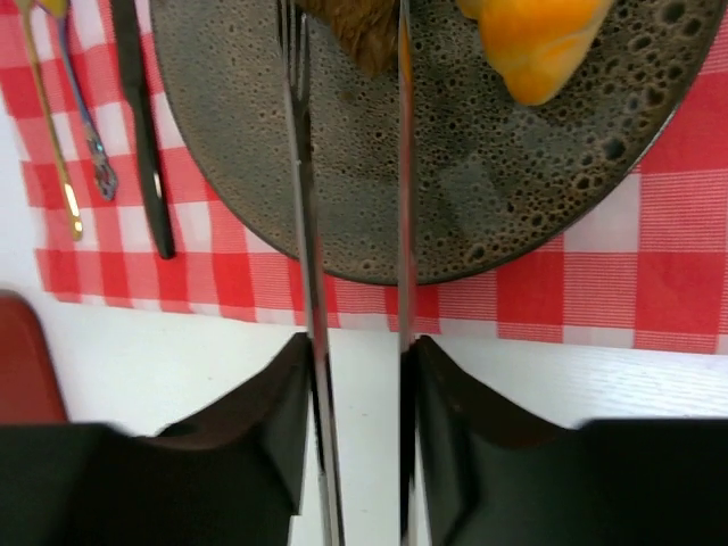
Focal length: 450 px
Q1. Seen from the camera, does reaching the croissant seen at (540, 40) from its right put the hand between the black knife seen at (142, 137) and the croissant seen at (540, 40)?
A1. No.

Q2. If this picture were rotated 180 degrees, would the gold utensil seen at (51, 125) end up to the right or left of the croissant seen at (540, 40)?
A2. Right.

Q3. Towing the croissant seen at (540, 40) and the gold utensil seen at (51, 125) away from the lens together, is the gold utensil seen at (51, 125) the trailing one?
A3. No.

Q4. If you ran a tape measure from the lens to each object, which of the croissant seen at (540, 40) or the gold utensil seen at (51, 125) would give the smaller reading?
A4. The croissant.

